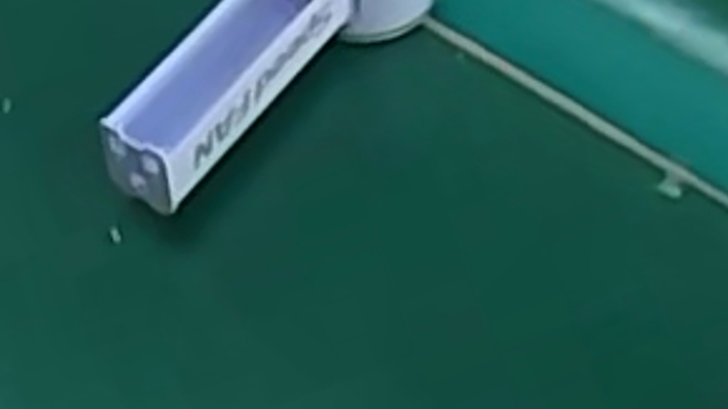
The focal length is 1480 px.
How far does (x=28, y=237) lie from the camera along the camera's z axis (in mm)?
474

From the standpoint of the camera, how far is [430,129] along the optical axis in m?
0.499

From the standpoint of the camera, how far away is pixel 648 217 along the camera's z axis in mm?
478

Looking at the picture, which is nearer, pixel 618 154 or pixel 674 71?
pixel 618 154

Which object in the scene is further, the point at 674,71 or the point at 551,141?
the point at 674,71

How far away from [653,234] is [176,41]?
162 mm

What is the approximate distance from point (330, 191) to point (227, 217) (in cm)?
3.5

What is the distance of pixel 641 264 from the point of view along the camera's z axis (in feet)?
1.536

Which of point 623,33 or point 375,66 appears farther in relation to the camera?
point 623,33

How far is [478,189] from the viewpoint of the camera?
0.484 m

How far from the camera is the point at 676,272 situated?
0.466m

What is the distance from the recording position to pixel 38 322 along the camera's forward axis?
462 millimetres

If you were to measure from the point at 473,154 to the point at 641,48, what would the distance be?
0.219m

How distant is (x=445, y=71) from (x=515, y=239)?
7.2cm

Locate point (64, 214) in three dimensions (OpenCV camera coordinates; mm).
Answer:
(-97, 3, 475)

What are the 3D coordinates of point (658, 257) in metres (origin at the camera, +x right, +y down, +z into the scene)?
(0.091, 0.016, 0.469)

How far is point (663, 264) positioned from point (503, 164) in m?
0.061

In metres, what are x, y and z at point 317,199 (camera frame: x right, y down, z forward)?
(-0.015, -0.002, 0.481)

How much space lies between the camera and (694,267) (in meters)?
0.468

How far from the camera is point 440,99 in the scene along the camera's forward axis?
0.507 m
